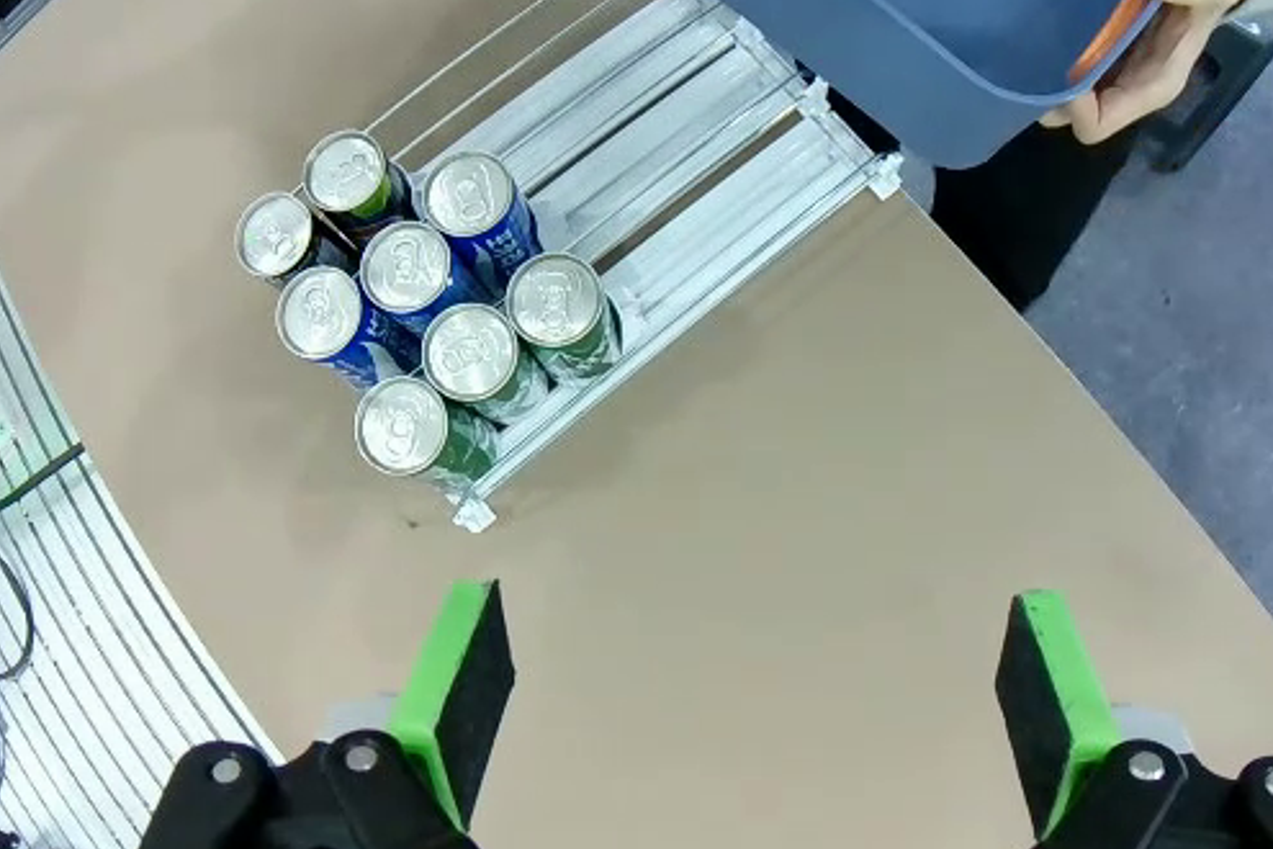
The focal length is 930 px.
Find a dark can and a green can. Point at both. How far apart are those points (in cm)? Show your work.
Dark can: pixel (474, 199), depth ≈ 49.0 cm
Green can: pixel (561, 307), depth ≈ 47.9 cm
Offset in the image plane ≈ 8.0 cm
Depth offset = 49.0 - 47.9 = 1.1 cm
Total distance = √(offset in the image plane² + depth offset²) = √(8.0² + 1.1²) = 8.1 cm
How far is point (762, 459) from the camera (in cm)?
60.8
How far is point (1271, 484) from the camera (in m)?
1.539
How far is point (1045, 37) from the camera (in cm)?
43.8
